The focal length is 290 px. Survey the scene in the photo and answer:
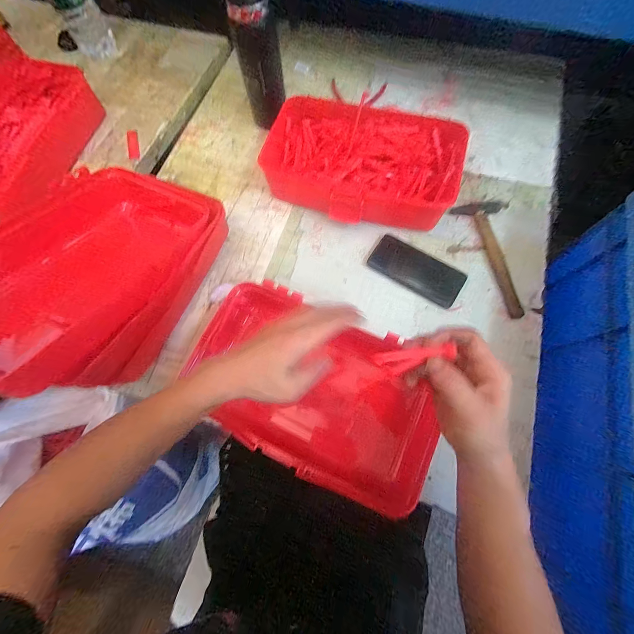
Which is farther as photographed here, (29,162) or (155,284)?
(29,162)

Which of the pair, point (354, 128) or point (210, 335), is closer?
point (210, 335)

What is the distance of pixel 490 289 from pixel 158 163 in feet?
2.40

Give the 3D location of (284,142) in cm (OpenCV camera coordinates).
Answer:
(-6.7, -35.5, 58.6)

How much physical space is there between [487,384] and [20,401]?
76.1cm

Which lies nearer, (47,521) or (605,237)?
(47,521)

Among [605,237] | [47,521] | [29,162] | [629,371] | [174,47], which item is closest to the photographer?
[47,521]

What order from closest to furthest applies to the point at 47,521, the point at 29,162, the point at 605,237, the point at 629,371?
the point at 47,521 → the point at 629,371 → the point at 605,237 → the point at 29,162

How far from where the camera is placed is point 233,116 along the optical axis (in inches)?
26.45

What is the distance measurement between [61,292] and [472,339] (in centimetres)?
59.6

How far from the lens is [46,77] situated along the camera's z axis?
598mm

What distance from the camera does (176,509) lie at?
2.616 ft

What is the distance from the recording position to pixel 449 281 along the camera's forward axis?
51.5 cm

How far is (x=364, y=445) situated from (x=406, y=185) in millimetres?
451

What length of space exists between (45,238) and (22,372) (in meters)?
0.24

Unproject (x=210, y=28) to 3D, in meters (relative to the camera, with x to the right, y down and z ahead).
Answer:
(-0.298, -0.806, 0.805)

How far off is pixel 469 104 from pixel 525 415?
26.17 inches

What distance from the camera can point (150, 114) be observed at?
2.159 feet

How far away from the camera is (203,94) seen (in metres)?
0.69

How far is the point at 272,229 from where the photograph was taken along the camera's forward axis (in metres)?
0.57

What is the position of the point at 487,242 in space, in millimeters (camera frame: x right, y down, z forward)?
(316, -139, 534)

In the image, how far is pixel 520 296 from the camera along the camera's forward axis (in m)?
0.50

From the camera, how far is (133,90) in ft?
2.26
